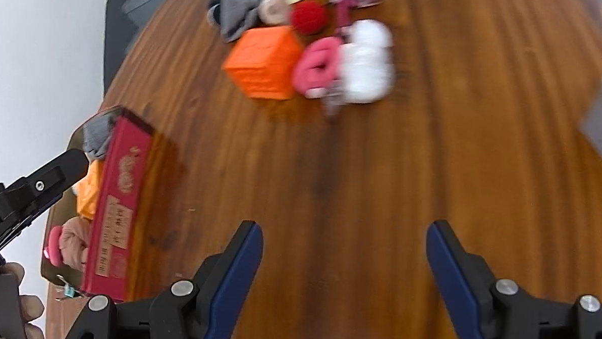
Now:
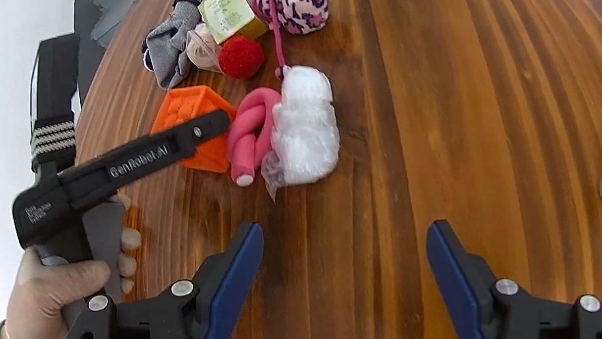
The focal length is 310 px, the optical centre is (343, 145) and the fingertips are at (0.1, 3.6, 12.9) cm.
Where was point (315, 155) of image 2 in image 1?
[373, 82]
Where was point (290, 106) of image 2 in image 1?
[359, 44]
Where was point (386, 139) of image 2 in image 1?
[423, 81]
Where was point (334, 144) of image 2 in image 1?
[390, 75]
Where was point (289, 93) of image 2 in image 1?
[356, 38]
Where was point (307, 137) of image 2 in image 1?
[368, 69]
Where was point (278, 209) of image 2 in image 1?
[334, 125]
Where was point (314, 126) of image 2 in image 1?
[374, 62]
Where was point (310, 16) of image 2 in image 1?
out of view
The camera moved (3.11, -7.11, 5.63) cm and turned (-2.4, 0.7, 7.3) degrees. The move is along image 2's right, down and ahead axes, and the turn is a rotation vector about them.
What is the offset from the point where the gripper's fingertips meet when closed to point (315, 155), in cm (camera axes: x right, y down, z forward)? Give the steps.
Match in image 1: (373, 82)
Lens distortion: small
Corrected for the turn = (373, 82) rotated by (2.4, -0.7, -7.3) degrees = (360, 65)
Parallax in y = 65 - 155 = -90 px
Pixels from centre = 65 - 145 = -80 px
Depth = (focal length · move down - pixels from centre · move ahead) / parallax = (310 · (-7.11) - (-80) · 5.63) / (-90) = (-2204.1 - (-450.4)) / (-90) = -1753.7 / (-90) = 19.5 cm
Right of the camera = (x - centre x) · depth / focal length = (315 - 343) · 19.5 / 310 = -1.8 cm
Down from the camera = (y - centre y) · depth / focal length = (155 - 145) · 19.5 / 310 = 0.6 cm
Offset = (right, down, depth) - fingertips = (-1.8, 0.6, 19.5) - (0.1, 3.6, 12.9) = (-1.9, -3.0, 6.6) cm
Is that point where the fingertips would close? no
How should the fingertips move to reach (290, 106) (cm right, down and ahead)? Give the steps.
Match in image 1: (359, 44)
Lens distortion: small
Corrected for the turn = (359, 44) rotated by (2.4, -0.7, -7.3) degrees = (341, 28)
Parallax in y = 28 - 106 = -78 px
Pixels from centre = 28 - 145 = -117 px
Depth = (focal length · move down - pixels from centre · move ahead) / parallax = (310 · (-7.11) - (-117) · 5.63) / (-78) = (-2204.1 - (-658.71)) / (-78) = -1545.39 / (-78) = 19.8 cm
Right of the camera = (x - centre x) · depth / focal length = (290 - 343) · 19.8 / 310 = -3.4 cm
Down from the camera = (y - centre y) · depth / focal length = (106 - 145) · 19.8 / 310 = -2.5 cm
Offset = (right, down, depth) - fingertips = (-3.4, -2.5, 19.8) - (0.1, 3.6, 12.9) = (-3.5, -6.1, 6.9) cm
Is that point where the fingertips would close? no
